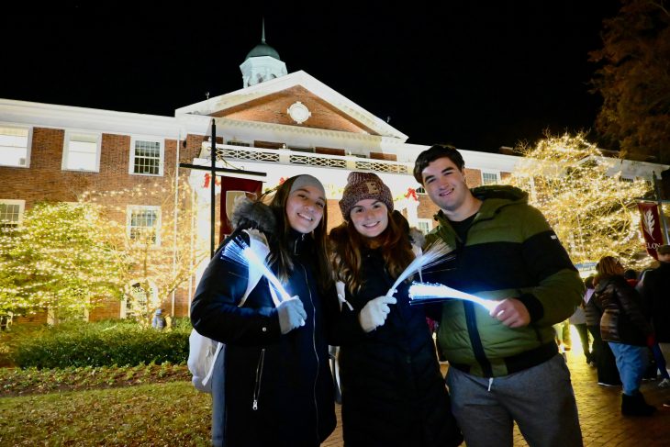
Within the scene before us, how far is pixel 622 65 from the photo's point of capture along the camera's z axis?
16219 mm

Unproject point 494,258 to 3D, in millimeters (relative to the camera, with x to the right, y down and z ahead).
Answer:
(1000, 219, 2295)

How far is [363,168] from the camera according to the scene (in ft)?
65.0

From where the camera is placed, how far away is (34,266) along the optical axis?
44.8ft

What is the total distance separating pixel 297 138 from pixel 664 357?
19.3 m

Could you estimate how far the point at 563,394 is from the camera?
213cm

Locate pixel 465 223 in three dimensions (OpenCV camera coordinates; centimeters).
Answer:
(92, 0, 257)

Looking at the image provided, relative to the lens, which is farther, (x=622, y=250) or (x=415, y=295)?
(x=622, y=250)

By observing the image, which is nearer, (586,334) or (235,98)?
(586,334)

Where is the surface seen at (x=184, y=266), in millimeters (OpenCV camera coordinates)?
(-6246, 1795, 15211)

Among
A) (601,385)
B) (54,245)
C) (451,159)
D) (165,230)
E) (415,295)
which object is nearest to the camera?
(415,295)

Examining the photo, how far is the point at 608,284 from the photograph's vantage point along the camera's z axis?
5.83 metres

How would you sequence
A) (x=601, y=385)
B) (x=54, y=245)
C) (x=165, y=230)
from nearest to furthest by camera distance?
(x=601, y=385), (x=54, y=245), (x=165, y=230)

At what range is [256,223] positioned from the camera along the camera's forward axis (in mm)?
2275

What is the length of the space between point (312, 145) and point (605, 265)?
18152 millimetres

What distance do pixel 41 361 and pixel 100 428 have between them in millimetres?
6618

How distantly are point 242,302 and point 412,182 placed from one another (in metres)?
19.1

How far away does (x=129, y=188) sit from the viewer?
18469mm

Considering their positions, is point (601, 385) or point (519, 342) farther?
point (601, 385)

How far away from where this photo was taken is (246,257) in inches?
82.1

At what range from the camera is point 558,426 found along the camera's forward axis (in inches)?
81.2

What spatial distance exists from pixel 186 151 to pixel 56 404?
1514 centimetres

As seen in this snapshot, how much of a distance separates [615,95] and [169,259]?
72.5ft
